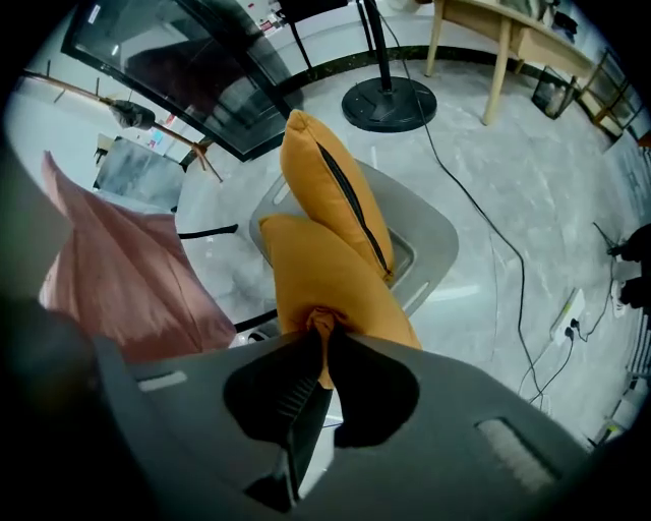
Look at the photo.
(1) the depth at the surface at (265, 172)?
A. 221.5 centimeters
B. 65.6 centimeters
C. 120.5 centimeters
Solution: B
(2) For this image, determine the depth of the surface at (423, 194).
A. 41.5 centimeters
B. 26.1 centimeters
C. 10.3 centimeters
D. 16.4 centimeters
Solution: A
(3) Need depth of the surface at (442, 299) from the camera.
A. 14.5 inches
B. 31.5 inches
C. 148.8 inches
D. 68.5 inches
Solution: A
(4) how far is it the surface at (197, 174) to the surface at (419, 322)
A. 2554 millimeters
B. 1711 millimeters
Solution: B
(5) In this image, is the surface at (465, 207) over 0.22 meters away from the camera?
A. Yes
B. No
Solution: A
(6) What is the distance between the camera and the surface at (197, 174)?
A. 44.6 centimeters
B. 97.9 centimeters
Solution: B
